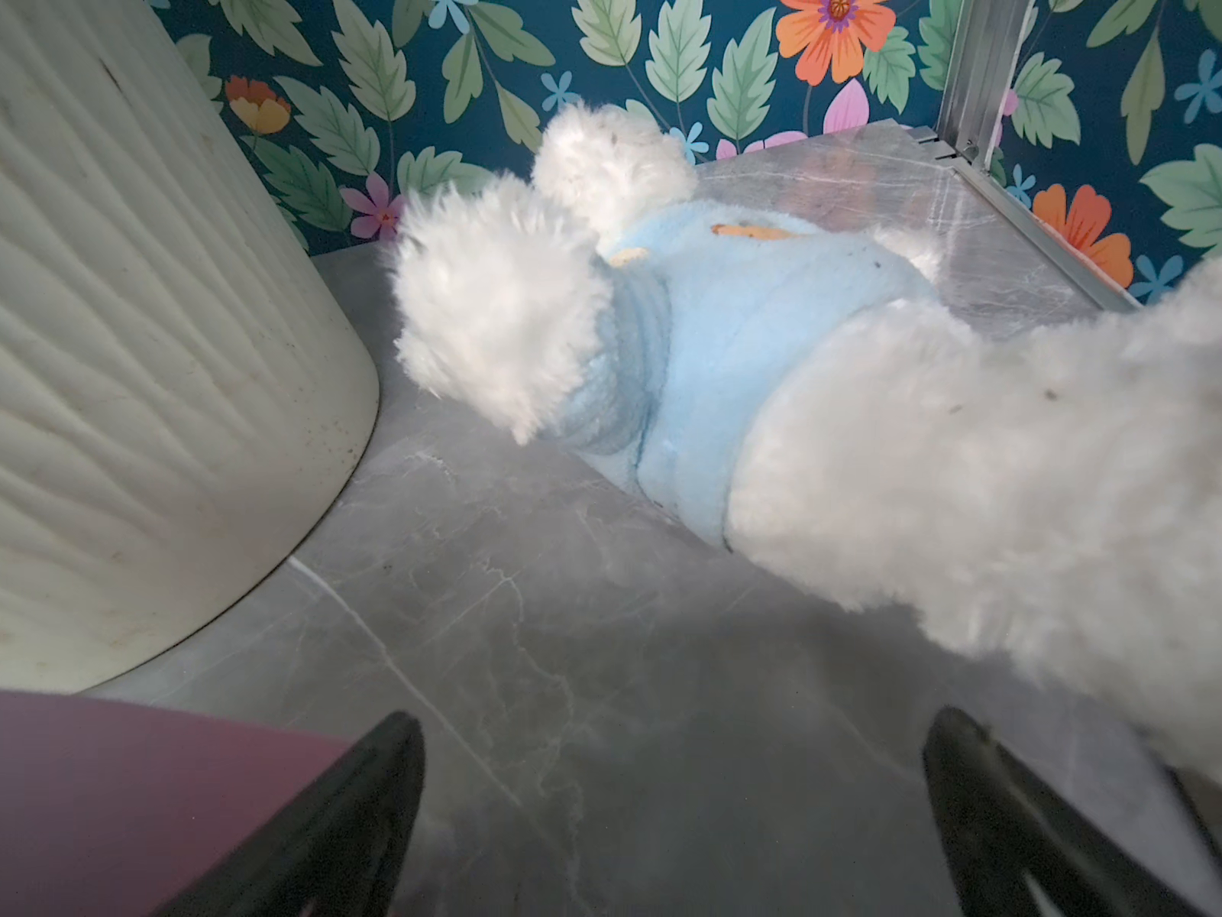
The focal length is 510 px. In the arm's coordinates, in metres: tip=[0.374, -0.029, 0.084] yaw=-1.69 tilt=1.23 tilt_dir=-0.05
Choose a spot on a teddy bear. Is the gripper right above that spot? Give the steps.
Teddy bear: at (1096, 488)
Going straight down, the gripper lands at: (704, 818)
Error right in the image ≈ 0.070 m
Error up in the image ≈ 0.020 m
Image right, in the arm's axes = (cos(yaw), sin(yaw)) = (cos(-1.69), sin(-1.69)) = (-0.119, -0.993)
Image up, in the arm's axes = (-sin(yaw), cos(yaw)) = (0.993, -0.119)
Move = error right × image right + error up × image up = 0.070 × (-0.119, -0.993) + 0.020 × (0.993, -0.119) = (0.012, -0.072) m
Target = tip + move = (0.374, -0.029) + (0.012, -0.072) = (0.386, -0.101) m
Distance to move = √(0.012² + (-0.072)²) = 0.073 m
Lined up (within 0.02 m)? 0.073 ≥ 0.02, so no
